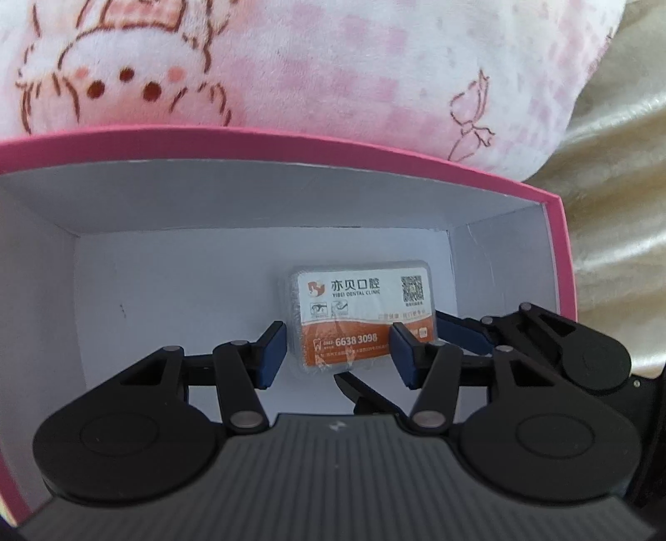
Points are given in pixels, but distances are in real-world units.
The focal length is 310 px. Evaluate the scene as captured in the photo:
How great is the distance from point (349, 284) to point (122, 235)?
0.126 meters

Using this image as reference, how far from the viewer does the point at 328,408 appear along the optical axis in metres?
0.183

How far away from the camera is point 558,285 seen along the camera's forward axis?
0.167 m

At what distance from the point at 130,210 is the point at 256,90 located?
0.246 ft

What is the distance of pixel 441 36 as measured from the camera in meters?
0.134

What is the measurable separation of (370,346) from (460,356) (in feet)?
0.209

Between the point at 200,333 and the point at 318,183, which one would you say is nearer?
the point at 318,183

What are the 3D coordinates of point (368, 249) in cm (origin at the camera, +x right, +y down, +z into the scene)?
(2.2, -0.6, 21.1)

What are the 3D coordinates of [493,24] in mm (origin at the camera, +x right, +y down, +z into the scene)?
(99, -146, 134)

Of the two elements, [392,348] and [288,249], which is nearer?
[392,348]

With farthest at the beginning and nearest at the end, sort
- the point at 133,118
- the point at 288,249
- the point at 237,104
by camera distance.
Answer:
the point at 288,249
the point at 237,104
the point at 133,118

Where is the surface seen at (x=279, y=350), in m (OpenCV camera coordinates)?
(-0.024, 0.039, 0.126)

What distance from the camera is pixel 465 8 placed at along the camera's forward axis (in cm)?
12.2

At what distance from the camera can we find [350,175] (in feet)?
0.366

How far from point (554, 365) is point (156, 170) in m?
0.189

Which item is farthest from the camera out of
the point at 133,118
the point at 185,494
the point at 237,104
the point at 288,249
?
the point at 288,249

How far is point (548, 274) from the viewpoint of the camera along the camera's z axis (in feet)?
0.568

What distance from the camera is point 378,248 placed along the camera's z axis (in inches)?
8.48

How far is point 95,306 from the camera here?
0.422 feet

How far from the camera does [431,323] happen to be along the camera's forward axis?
17.2cm

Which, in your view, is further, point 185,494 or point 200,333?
point 200,333

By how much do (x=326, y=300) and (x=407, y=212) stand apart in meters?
0.072

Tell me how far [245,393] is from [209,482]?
30 mm
